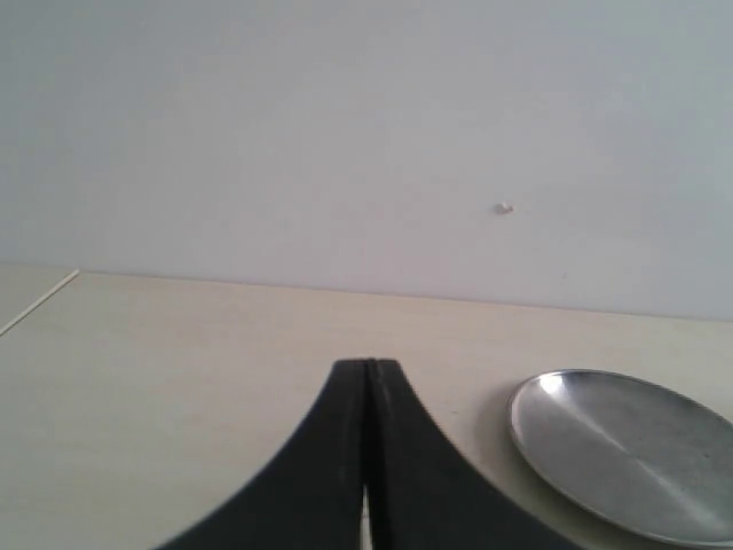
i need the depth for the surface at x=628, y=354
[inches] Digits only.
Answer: 24.2
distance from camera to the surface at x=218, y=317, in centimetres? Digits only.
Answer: 62.4
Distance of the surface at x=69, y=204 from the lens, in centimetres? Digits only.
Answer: 67.2
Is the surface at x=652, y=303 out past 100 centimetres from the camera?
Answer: nope
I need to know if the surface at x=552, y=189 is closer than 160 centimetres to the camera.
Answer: yep
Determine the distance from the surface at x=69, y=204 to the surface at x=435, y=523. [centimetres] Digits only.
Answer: 71.0
